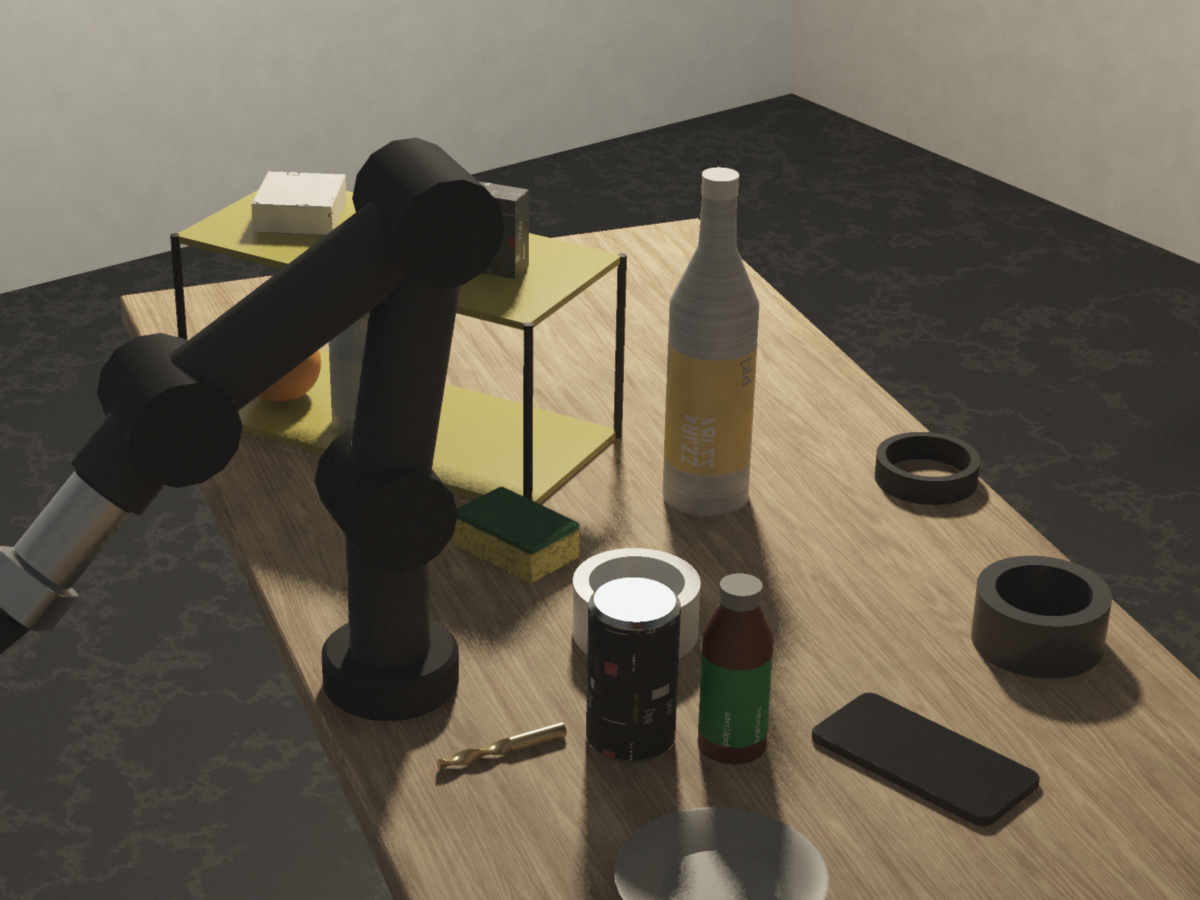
From the viewpoint of this photo, the bottle at pixel (736, 674) is 1.60 meters away.
Straight-line distance, the can at pixel (632, 669) to the phone at pixel (926, 758): 0.23 meters.
Between the bottle at pixel (736, 674) and the point at (740, 387), the distance is 0.37 meters.
The distance from the sponge at pixel (516, 534) to the point at (333, 528) is 0.17 meters.
The picture puts the can at pixel (632, 669) at a depth of 1.59 meters.
The camera sees the sponge at pixel (516, 534) at a depth of 1.85 meters.
